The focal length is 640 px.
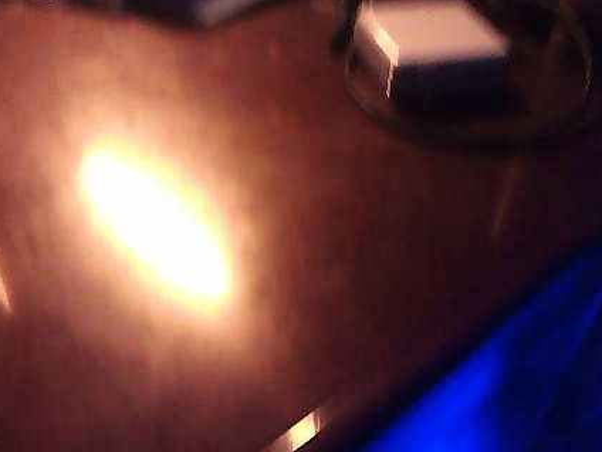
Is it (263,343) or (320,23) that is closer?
(263,343)

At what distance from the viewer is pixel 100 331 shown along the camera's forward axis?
239 mm

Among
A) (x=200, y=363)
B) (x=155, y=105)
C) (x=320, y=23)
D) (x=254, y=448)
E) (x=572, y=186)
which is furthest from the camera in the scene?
(x=320, y=23)

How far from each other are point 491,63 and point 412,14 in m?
0.068

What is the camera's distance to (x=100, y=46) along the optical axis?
0.449m

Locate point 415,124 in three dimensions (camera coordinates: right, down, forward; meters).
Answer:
(0.066, -0.059, 0.376)

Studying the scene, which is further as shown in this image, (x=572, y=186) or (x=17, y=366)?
(x=572, y=186)

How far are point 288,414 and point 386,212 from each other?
0.126 metres

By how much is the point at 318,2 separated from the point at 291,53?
0.103m

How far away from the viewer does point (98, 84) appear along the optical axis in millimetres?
401

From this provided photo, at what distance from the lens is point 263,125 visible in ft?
1.212

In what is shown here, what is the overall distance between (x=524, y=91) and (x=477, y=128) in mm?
65

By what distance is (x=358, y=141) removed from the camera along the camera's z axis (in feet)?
1.179

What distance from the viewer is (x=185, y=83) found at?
40.9 cm

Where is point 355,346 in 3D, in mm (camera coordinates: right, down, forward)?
(20, 45, 239)

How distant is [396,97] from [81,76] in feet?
0.637

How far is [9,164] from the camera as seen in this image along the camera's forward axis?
327mm

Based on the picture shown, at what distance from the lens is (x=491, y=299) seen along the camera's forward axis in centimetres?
26.5

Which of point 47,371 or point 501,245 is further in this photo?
point 501,245

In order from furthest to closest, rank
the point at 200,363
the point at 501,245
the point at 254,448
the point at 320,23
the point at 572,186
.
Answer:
1. the point at 320,23
2. the point at 572,186
3. the point at 501,245
4. the point at 200,363
5. the point at 254,448

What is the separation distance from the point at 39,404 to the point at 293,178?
0.538ft

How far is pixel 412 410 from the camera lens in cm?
22.9

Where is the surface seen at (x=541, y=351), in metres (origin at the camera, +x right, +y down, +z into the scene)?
(0.118, 0.062, 0.311)
